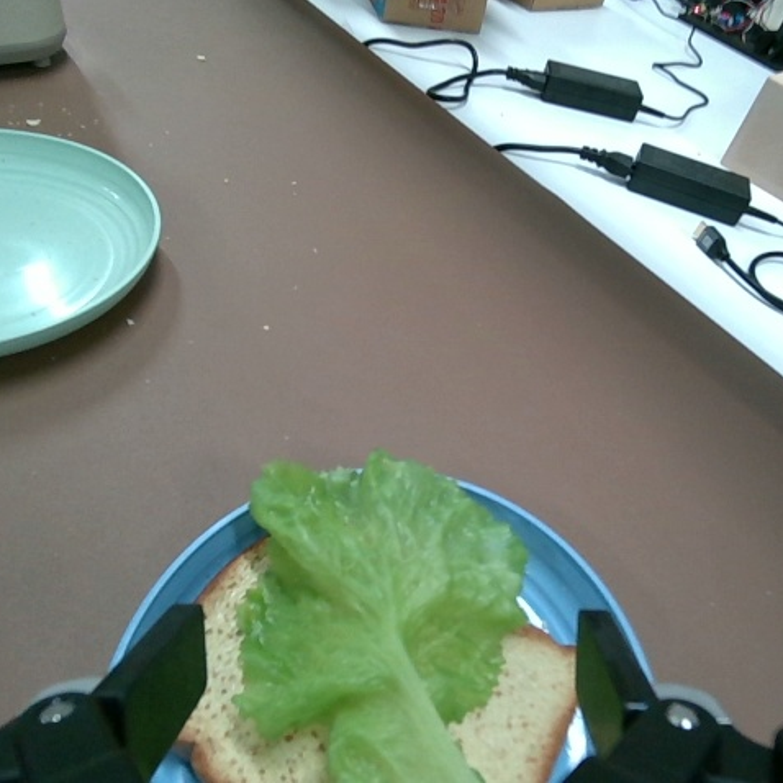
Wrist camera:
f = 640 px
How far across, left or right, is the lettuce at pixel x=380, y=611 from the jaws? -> Probably 0.8 cm to the left.
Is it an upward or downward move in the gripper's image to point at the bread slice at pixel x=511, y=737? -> Go down to aim at the bread slice at pixel x=511, y=737.
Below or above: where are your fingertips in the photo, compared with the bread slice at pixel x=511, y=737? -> In the photo, the fingertips are above the bread slice at pixel x=511, y=737.
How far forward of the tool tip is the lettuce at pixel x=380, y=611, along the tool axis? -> 4.5 cm or so.
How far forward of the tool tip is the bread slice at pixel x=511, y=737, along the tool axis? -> Roughly 5.1 cm ahead of the tips.
